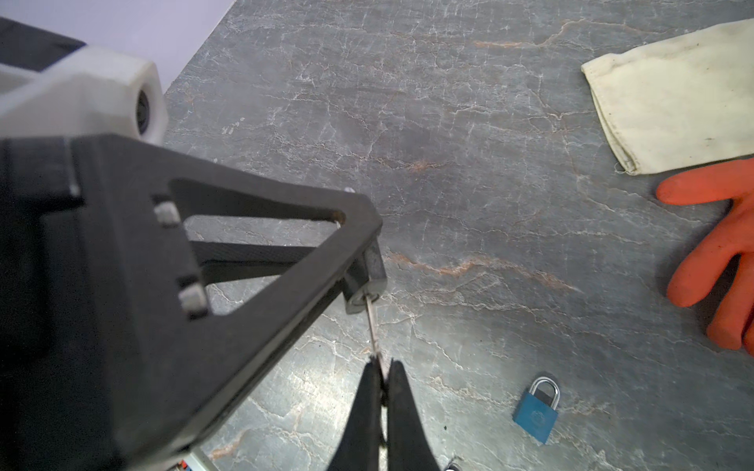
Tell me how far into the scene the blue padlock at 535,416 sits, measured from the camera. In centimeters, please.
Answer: It's 20.6 cm away.
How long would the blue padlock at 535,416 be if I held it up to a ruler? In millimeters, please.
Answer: Maybe 43 mm.
